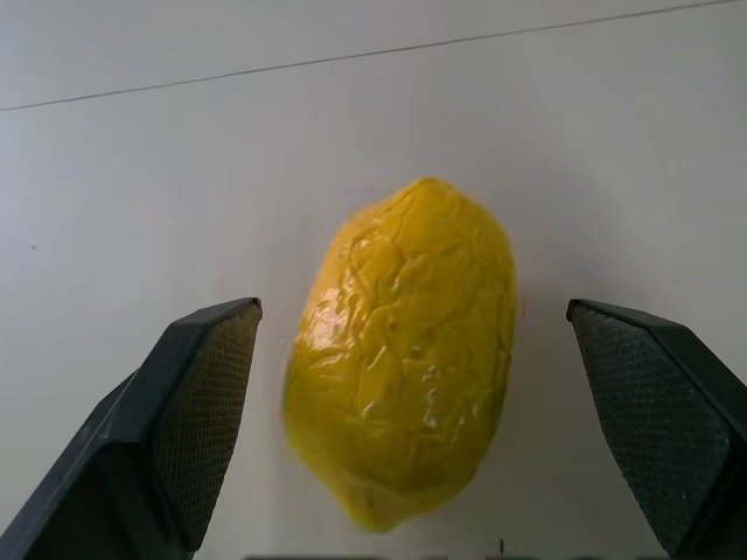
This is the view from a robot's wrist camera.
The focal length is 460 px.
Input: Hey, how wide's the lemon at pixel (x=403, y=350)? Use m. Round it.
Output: roughly 0.04 metres
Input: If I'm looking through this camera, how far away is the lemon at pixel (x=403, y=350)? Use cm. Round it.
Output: roughly 8 centimetres
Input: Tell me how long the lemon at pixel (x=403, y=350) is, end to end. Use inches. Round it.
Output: roughly 3 inches
